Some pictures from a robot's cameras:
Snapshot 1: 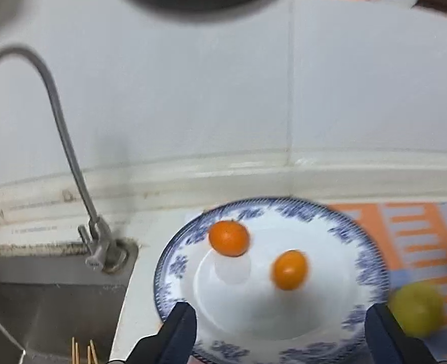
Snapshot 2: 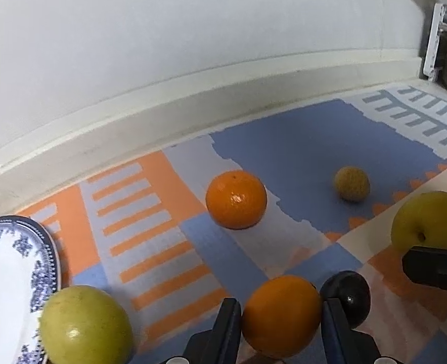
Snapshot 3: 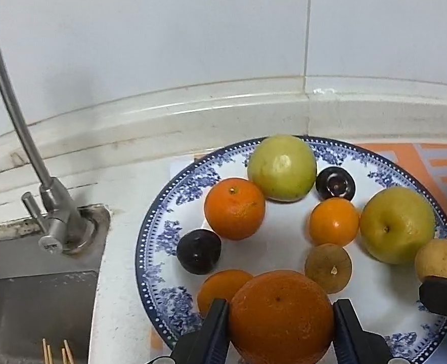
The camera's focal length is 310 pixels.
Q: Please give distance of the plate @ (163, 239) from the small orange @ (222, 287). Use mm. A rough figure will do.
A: They're about 68 mm apart.
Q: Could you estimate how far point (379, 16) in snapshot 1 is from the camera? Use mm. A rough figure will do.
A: Approximately 271 mm.
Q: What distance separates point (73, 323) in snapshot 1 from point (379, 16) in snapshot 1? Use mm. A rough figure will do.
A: Close to 460 mm.
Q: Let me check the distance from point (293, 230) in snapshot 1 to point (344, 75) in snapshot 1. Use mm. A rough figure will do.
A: About 184 mm apart.
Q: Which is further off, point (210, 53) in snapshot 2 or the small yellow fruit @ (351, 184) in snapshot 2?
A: Point (210, 53) in snapshot 2, by depth.
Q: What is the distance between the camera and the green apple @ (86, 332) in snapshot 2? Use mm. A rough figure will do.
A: I'd estimate 117 mm.
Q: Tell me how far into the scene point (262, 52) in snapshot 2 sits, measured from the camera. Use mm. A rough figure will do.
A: Point (262, 52) in snapshot 2 sits about 353 mm away.
